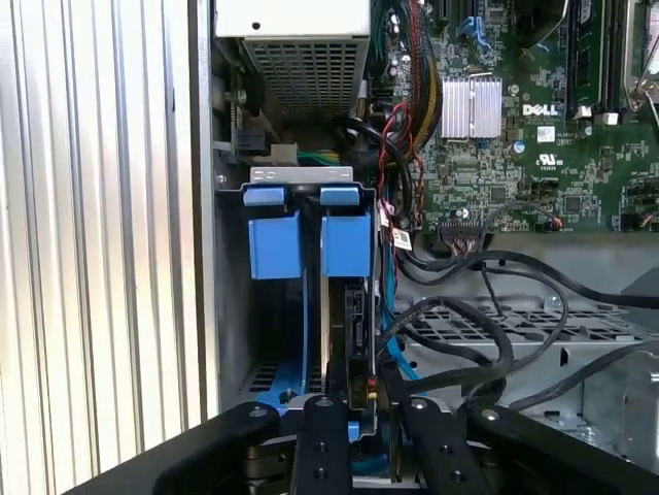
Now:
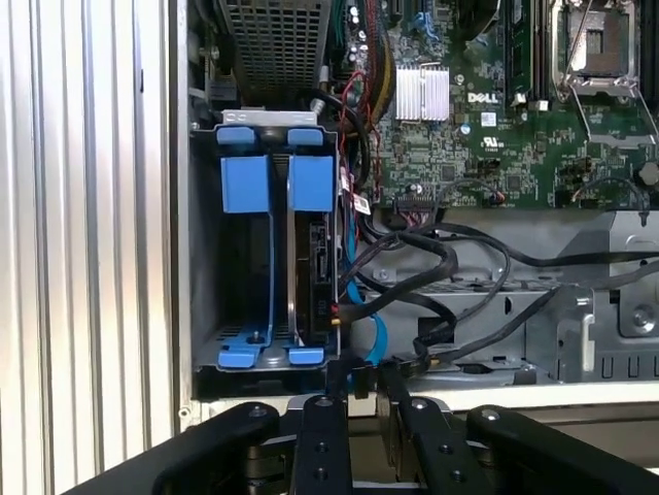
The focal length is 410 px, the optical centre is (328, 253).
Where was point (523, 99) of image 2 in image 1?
[588, 113]
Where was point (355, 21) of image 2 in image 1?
[396, 30]
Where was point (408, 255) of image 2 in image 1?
[452, 283]
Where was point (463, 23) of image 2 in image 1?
[521, 28]
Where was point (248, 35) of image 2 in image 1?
[277, 72]
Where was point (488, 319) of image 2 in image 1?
[541, 370]
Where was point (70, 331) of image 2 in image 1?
[110, 355]
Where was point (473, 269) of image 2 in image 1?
[523, 297]
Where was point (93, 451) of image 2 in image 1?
hidden
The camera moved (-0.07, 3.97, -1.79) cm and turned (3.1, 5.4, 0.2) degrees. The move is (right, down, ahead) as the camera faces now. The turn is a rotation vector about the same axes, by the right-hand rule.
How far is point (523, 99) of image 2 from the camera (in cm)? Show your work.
Same point in image 1: (588, 113)
Lens distortion: small
With the camera's turn undone = (588, 113) rotated by (-3.1, -5.4, -0.2) degrees = (533, 143)
Parallax in y = 143 − 99 = 44 px
Pixels from centre = 143 − 253 = -110 px
Depth = (focal length × move down − pixels from centre × move ahead) / parallax = (410 × 3.97 − (-110) × (-1.79)) / 44 = (1627.7 − 196.9) / 44 = 1430.8 / 44 = 32.5 cm
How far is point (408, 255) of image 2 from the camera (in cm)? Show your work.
Same point in image 1: (452, 283)
Lens distortion: small
With the camera's turn undone = (452, 283) rotated by (-3.1, -5.4, -0.2) degrees = (412, 304)
Parallax in y = 304 − 255 = 49 px
Pixels from centre = 304 − 253 = 51 px
Depth = (focal length × move down − pixels from centre × move ahead) / parallax = (410 × 3.97 − 51 × (-1.79)) / 49 = (1627.7 − (-91.29)) / 49 = 1718.99 / 49 = 35.1 cm
